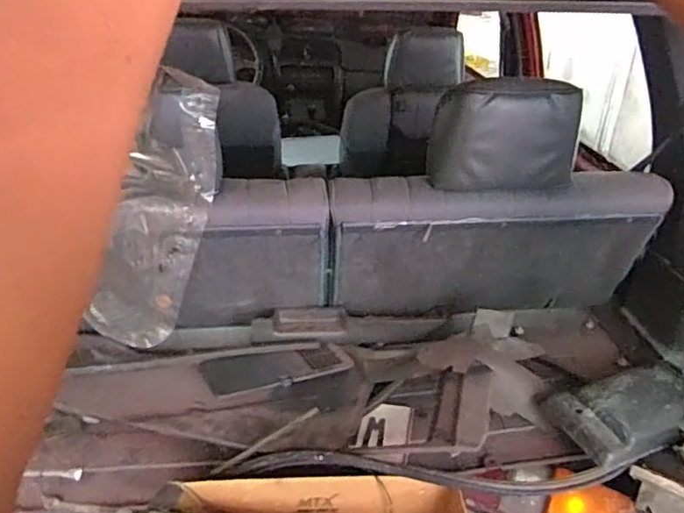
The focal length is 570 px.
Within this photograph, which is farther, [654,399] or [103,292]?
[103,292]

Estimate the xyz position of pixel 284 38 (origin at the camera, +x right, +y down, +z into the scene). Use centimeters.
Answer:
(-26.7, -103.1, 269.8)

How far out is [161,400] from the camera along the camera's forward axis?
1.04 m

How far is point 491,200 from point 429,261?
17.1cm

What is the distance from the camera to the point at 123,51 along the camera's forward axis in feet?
0.54

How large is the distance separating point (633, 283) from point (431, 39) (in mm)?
1018

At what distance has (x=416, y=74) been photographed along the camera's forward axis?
1801 mm

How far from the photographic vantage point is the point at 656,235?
1038 millimetres

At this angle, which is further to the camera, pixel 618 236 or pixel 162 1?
pixel 618 236

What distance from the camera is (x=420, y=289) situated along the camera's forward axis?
3.736 ft

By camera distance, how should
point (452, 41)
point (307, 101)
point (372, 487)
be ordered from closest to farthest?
1. point (372, 487)
2. point (452, 41)
3. point (307, 101)

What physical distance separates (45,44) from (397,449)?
87.7 cm

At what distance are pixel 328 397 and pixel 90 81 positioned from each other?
3.022 ft

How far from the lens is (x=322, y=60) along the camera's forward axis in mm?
2744

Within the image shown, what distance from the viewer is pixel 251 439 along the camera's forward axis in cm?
90.2

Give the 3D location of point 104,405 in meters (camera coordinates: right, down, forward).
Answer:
(-0.412, 0.260, 1.024)

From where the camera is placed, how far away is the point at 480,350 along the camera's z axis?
1.01m

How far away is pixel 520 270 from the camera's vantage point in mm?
1114

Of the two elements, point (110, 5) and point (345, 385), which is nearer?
point (110, 5)

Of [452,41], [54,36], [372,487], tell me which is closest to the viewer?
[54,36]

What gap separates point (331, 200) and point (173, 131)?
280 millimetres

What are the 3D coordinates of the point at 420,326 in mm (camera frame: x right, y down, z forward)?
(164, 146, 1172)

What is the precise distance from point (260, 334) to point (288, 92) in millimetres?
1977
